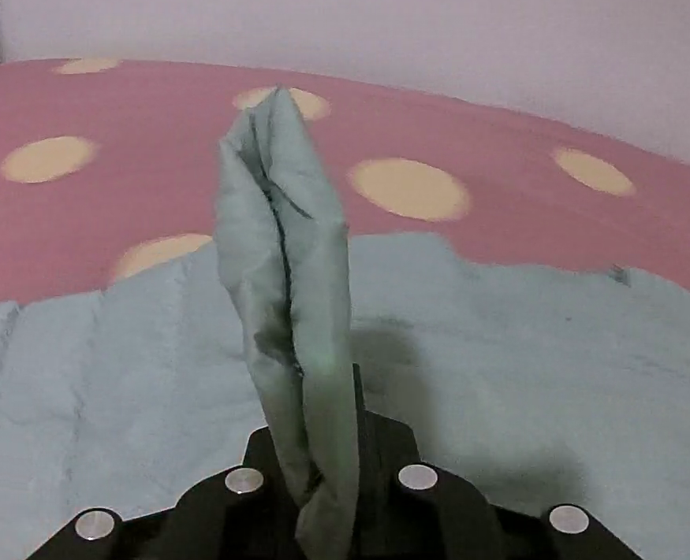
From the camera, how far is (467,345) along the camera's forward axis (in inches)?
11.77

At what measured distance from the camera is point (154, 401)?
0.768 ft

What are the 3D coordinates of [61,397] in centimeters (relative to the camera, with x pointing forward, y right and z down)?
(22.8, -15.5, 6.5)

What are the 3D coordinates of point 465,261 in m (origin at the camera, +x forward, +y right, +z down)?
(0.358, 0.091, -0.013)

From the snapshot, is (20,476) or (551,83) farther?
(551,83)

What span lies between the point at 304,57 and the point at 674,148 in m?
0.61

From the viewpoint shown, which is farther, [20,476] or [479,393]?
[479,393]

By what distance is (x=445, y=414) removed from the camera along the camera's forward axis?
256 mm

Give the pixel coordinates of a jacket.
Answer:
(287, 273)

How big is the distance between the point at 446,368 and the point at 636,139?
2.003ft

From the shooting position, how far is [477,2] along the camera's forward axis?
1.903 ft

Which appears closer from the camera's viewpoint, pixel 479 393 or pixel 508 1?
pixel 479 393

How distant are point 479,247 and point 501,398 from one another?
0.17 m

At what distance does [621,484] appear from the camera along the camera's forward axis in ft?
0.76

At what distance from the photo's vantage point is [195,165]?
17.61 inches

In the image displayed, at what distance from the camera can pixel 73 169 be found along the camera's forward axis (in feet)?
1.39

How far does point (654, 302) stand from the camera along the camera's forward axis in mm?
350

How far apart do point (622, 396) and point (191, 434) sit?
10.53 inches
